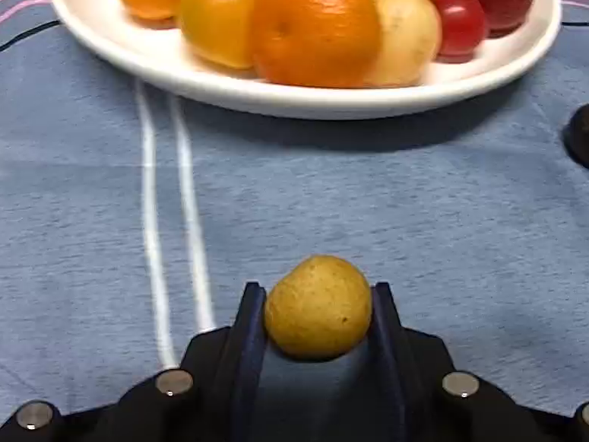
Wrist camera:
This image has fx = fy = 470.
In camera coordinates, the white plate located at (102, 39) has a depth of 14.1 centimeters.
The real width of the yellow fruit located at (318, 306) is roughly 2.6 centimeters.
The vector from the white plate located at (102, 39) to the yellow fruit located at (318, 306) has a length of 11.1 centimeters.
